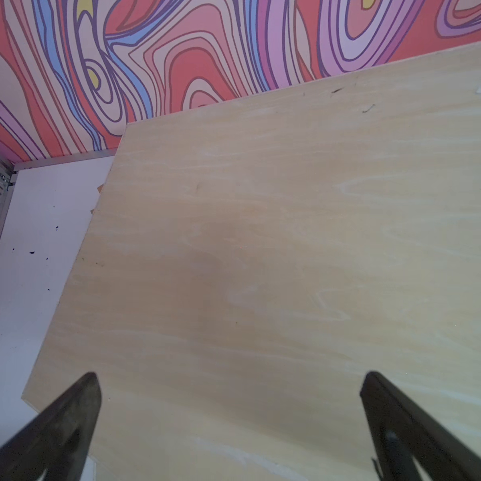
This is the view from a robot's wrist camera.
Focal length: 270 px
Looking down the gripper's axis, how far ahead of the tips is the large pale wooden board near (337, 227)? A rough figure will do. That'd be 11 cm.
For the gripper to line up with the large pale wooden board, what vertical move in the tool frame is needed? A rough figure will do. That's 1 cm up, gripper frame.
Estimate how far the large pale wooden board sits to the left or right of the gripper tips. A rough figure will do. 7 cm to the right to line up with the large pale wooden board.
